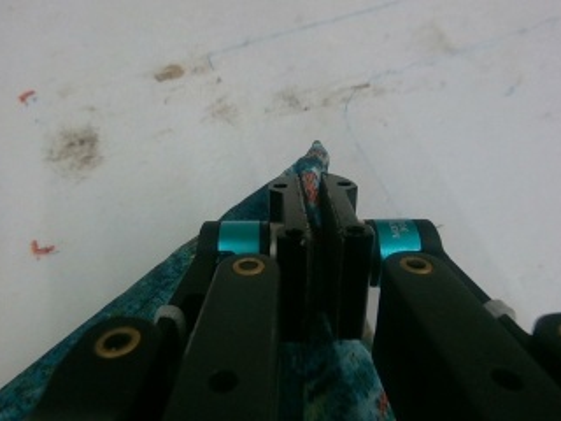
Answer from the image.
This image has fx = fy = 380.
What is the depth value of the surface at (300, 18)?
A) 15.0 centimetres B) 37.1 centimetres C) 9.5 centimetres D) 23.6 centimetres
D
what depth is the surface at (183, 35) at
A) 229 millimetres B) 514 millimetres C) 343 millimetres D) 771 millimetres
A
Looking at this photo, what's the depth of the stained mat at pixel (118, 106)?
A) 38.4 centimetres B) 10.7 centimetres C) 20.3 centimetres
C
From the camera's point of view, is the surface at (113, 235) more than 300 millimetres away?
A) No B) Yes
A
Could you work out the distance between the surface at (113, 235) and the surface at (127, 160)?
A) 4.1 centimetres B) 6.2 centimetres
A
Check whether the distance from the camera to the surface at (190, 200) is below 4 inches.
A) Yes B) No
B
